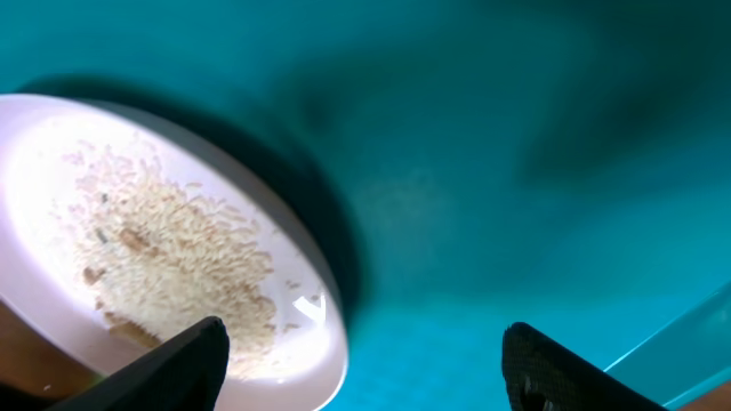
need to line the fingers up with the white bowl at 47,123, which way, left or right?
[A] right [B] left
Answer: [B] left
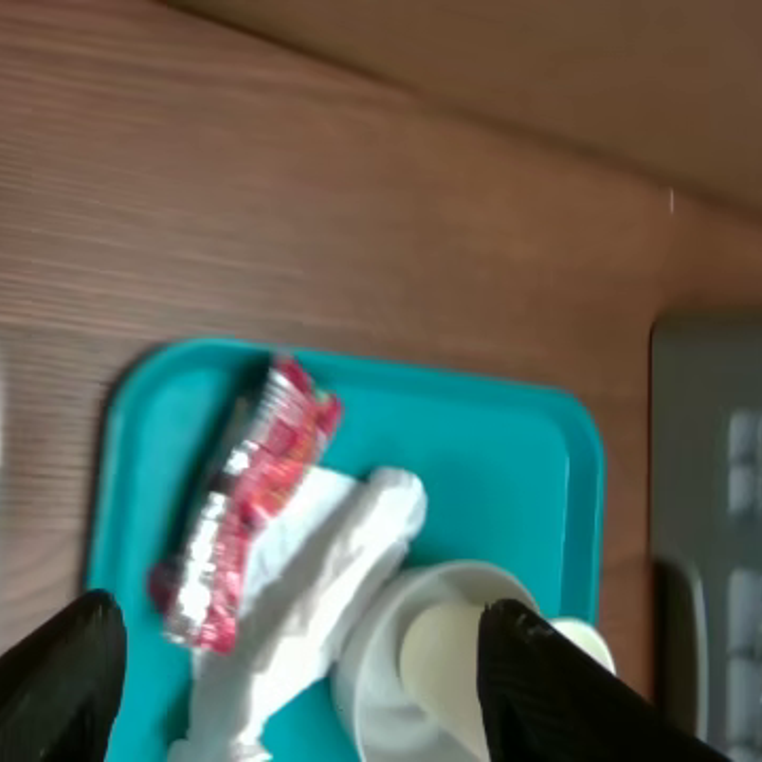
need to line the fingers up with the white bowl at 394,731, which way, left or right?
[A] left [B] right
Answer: [B] right
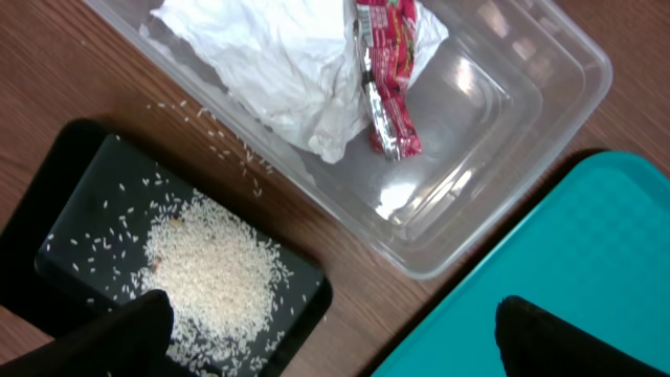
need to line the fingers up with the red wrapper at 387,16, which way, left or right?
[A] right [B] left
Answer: [A] right
